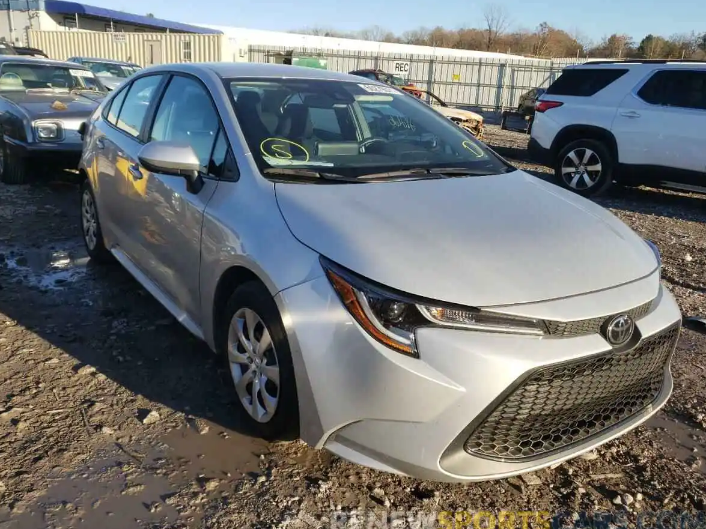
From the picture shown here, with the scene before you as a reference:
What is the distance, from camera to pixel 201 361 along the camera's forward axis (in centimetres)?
350

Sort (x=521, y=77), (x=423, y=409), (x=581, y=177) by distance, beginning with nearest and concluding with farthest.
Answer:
1. (x=423, y=409)
2. (x=581, y=177)
3. (x=521, y=77)

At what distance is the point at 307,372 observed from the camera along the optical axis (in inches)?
89.9

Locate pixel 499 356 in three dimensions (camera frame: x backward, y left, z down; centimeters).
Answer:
(-206, -49, 31)

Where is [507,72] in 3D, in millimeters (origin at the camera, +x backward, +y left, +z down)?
(-27676, -6893, -8589)

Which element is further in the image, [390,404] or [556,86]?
[556,86]

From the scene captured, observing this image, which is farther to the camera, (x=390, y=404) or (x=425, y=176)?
(x=425, y=176)

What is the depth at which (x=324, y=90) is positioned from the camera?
359 cm

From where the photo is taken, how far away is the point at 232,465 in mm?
2633

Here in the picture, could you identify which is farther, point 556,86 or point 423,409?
point 556,86

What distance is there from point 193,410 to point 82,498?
72 cm

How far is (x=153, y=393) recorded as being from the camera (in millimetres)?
3167

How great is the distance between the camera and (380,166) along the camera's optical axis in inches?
123

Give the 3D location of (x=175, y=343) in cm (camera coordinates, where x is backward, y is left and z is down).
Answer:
(-371, 108, 48)

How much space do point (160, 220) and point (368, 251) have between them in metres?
1.62

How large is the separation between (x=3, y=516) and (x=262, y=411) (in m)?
1.04

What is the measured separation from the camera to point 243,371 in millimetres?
2801

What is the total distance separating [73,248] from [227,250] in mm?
3342

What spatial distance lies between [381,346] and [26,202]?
6128 mm

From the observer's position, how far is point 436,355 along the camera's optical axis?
6.77 ft

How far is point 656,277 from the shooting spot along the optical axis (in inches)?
102

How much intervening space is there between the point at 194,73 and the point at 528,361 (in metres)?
2.52

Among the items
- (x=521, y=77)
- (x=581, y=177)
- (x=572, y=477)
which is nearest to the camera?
(x=572, y=477)
